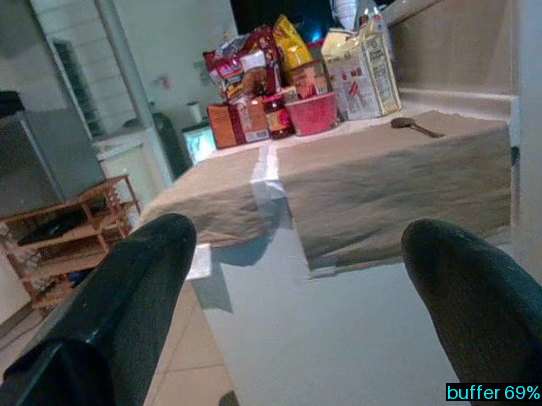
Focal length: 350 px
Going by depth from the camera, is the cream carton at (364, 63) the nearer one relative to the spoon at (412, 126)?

No.

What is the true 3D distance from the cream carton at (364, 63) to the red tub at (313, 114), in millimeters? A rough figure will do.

156

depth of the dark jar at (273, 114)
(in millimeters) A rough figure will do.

860

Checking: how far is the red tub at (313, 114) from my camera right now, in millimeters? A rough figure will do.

791

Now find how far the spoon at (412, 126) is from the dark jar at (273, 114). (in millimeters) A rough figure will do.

366

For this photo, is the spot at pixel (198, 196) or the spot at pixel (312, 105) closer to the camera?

spot at pixel (198, 196)

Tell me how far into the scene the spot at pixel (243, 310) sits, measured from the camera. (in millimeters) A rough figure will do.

630

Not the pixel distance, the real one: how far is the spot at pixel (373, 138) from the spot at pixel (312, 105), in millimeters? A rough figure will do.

221

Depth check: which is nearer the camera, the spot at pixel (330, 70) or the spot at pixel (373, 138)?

spot at pixel (373, 138)

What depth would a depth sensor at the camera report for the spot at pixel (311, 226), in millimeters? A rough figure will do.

532

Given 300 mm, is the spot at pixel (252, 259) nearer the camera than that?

No.

